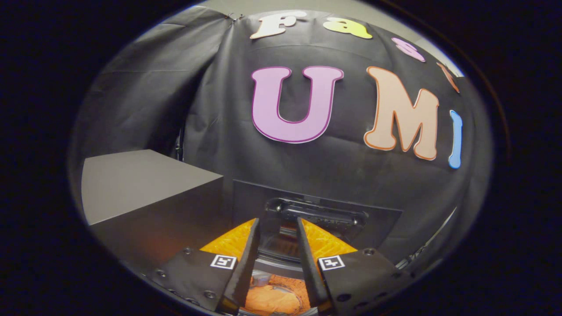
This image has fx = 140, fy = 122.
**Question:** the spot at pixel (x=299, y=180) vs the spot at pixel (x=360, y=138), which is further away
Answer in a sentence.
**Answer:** Of the spot at pixel (x=299, y=180) and the spot at pixel (x=360, y=138), the camera is farther from the spot at pixel (x=299, y=180).

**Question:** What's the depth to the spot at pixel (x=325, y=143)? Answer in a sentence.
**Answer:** Measured from the camera, the spot at pixel (x=325, y=143) is 39.6 centimeters away.

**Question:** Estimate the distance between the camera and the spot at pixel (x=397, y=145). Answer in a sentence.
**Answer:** The camera is separated from the spot at pixel (x=397, y=145) by 31.8 centimeters.

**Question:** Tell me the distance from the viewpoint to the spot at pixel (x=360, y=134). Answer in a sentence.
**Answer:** The distance between the lens and the spot at pixel (x=360, y=134) is 35.0 centimeters.

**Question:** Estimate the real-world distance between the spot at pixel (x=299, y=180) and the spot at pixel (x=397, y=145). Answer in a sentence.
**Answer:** The Euclidean distance from the spot at pixel (x=299, y=180) to the spot at pixel (x=397, y=145) measures 33.3 centimeters.

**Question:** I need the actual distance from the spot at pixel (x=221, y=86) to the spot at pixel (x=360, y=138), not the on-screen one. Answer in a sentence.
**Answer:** The direct distance between the spot at pixel (x=221, y=86) and the spot at pixel (x=360, y=138) works out to 55.1 centimeters.

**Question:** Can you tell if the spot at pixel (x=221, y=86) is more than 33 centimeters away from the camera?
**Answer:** Yes

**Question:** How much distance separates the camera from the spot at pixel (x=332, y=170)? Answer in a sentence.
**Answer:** The spot at pixel (x=332, y=170) appears at a camera distance of 41.0 centimeters.

